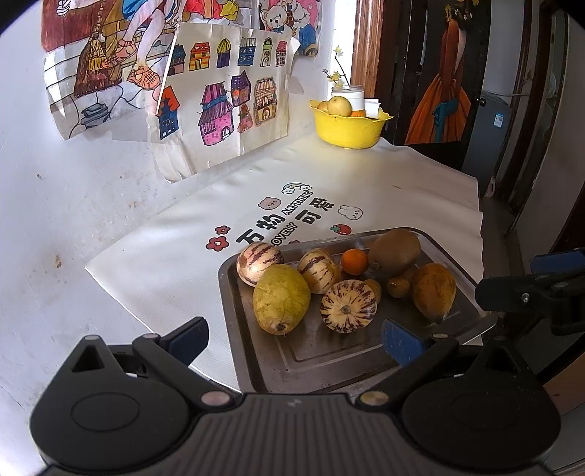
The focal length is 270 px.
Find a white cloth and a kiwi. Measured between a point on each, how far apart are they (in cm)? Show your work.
White cloth: pixel (161, 270), depth ≈ 31.5 cm
Kiwi: pixel (395, 252), depth ≈ 29.2 cm
Difference in the image plane ≈ 28.3 cm
Depth difference = 31.5 - 29.2 = 2.3 cm
Distance = √(difference in the image plane² + depth difference²) = √(28.3² + 2.3²) = 28.4 cm
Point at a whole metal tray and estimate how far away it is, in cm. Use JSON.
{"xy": [313, 359], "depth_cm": 24.0}
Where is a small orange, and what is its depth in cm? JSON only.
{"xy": [354, 260], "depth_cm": 31.5}
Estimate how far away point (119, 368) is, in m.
0.064
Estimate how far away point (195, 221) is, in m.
0.393
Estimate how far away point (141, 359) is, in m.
0.075
